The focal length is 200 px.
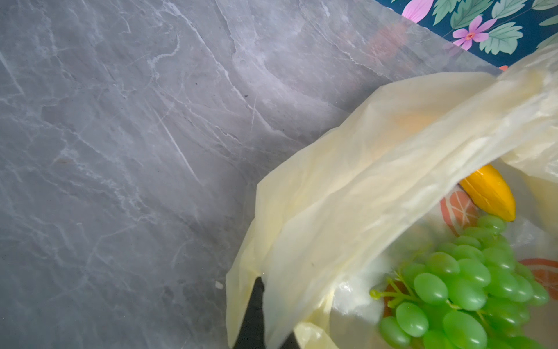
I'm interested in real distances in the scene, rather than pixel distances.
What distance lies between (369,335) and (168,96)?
0.229 m

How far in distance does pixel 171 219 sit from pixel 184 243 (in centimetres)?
1.8

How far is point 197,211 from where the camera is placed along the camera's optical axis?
139 mm

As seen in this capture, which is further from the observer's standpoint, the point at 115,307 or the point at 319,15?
the point at 319,15

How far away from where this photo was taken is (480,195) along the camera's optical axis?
19.3cm

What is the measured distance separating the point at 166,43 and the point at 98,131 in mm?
95

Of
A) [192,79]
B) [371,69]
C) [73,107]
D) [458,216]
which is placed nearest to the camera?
[73,107]

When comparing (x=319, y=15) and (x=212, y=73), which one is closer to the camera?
(x=212, y=73)

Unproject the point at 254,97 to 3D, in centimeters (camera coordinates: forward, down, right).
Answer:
(18.3, -6.9, -1.3)

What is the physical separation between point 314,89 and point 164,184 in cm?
16.9

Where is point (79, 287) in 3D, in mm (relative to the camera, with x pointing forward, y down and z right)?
(110, 59, -106)

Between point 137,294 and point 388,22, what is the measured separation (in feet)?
1.425

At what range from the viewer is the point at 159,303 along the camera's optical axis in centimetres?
11.8

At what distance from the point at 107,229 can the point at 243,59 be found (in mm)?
175

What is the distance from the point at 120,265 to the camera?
118 mm

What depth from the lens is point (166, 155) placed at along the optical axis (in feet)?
0.476

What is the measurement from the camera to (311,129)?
19.2 cm

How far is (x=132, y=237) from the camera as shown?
124mm

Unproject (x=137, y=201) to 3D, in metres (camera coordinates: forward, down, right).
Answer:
(0.131, 0.015, -0.087)

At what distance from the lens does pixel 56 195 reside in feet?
0.392

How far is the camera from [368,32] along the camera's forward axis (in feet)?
0.908

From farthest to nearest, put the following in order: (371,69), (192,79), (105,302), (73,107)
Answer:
(371,69) → (192,79) → (73,107) → (105,302)

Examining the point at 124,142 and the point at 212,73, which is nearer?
the point at 124,142
